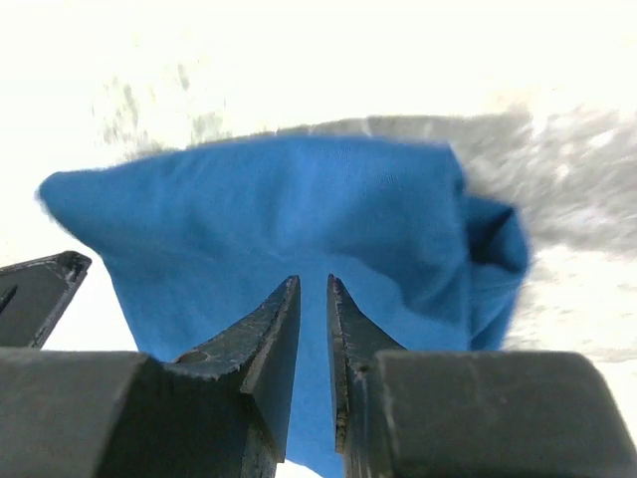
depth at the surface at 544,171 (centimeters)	14.1
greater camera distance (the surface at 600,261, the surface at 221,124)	surface at 221,124
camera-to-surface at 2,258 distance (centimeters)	38.3
